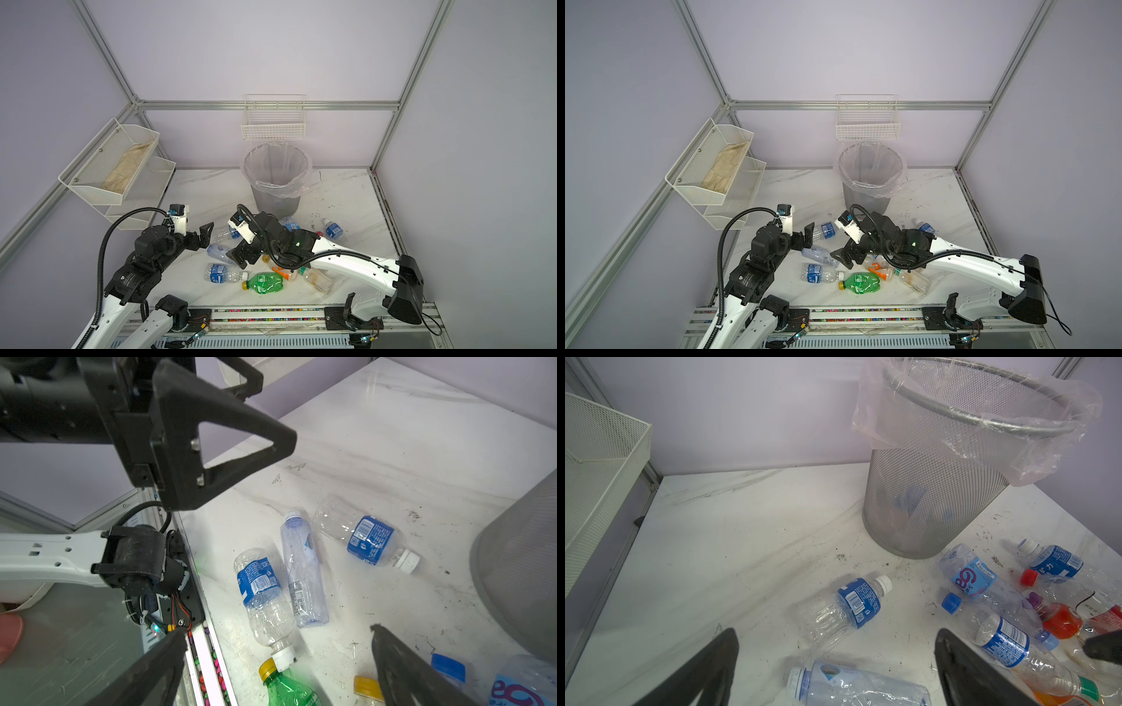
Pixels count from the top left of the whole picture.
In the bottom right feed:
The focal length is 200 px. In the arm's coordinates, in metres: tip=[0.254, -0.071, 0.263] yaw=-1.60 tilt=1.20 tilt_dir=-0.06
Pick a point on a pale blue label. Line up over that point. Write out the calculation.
Pale blue label: pixel (973, 578)
Where the gripper would land: (823, 689)
Offset right in the picture: about 0.263 m
Offset up in the picture: about 0.145 m
Picture right, in the arm's axes = (cos(yaw), sin(yaw)) = (cos(-1.60), sin(-1.60)) = (-0.029, -1.000)
Picture up, in the arm's axes = (-sin(yaw), cos(yaw)) = (1.000, -0.029)
Move = offset right * picture right + offset up * picture up = 0.263 * (-0.029, -1.000) + 0.145 * (1.000, -0.029) = (0.137, -0.267) m
New position = tip + move = (0.254, -0.071) + (0.137, -0.267) = (0.391, -0.338) m
Distance to move = sqrt(0.137^2 + (-0.267)^2) = 0.300 m
Lined up before the move (within 0.02 m)? 0.300 >= 0.02, so no
